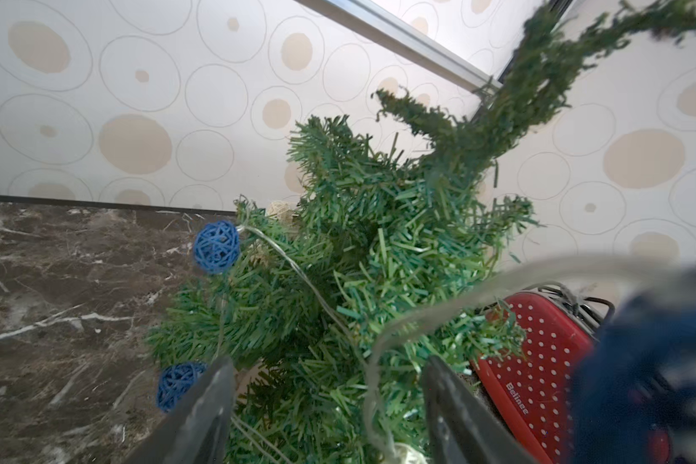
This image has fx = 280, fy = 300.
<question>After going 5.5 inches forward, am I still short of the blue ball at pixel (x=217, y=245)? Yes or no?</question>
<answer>No.</answer>
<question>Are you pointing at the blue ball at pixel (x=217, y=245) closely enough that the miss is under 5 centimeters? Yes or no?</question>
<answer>No.</answer>
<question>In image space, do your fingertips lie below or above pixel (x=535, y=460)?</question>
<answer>Above.</answer>
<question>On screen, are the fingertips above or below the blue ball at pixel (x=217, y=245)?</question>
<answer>Below.</answer>
